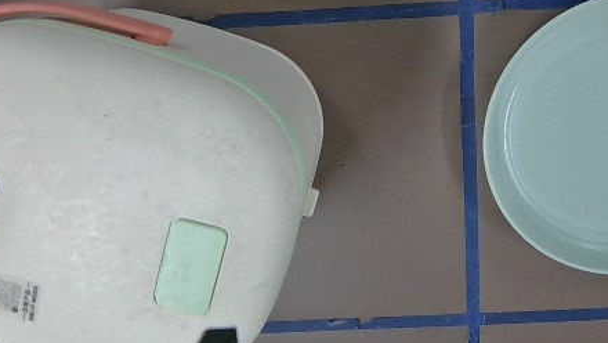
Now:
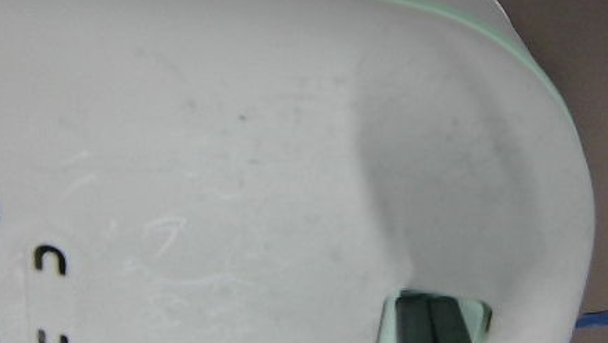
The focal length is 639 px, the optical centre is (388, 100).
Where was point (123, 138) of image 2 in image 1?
[42, 120]
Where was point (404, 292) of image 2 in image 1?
[180, 218]
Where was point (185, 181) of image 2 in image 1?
[71, 146]
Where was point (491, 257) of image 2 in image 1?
[228, 204]
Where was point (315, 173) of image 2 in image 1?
[140, 148]
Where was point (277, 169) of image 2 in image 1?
[120, 144]
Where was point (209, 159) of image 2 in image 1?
[85, 135]
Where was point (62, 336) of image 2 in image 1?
out of view
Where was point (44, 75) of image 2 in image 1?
[7, 83]
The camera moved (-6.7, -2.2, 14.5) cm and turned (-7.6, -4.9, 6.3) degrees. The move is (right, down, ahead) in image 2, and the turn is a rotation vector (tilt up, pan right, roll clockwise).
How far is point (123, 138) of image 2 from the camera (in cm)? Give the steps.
In image 1: (42, 120)
Lens distortion: small
Corrected for the turn = (42, 120) rotated by (7.6, 4.9, -6.3) degrees = (109, 70)
Shift in y = 70 − 138 = -68 px
Pixels from centre = 70 − 100 = -30 px
Depth = (focal length × move down − pixels from centre × move ahead) / shift = (639 × (-2.2) − (-30) × 14.5) / (-68) = (-1405.8 − (-435)) / (-68) = -970.8 / (-68) = 14.3 cm
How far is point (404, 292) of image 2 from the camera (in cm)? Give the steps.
In image 1: (180, 218)
Lens distortion: small
Corrected for the turn = (180, 218) rotated by (7.6, 4.9, -6.3) degrees = (251, 149)
Shift in x = 251 − 404 = -153 px
Pixels from centre = 251 − 388 = -137 px
Depth = (focal length × move right − pixels from centre × move ahead) / shift = (639 × (-6.7) − (-137) × 14.5) / (-153) = (-4281.3 − (-1986.5)) / (-153) = -2294.8 / (-153) = 15.0 cm
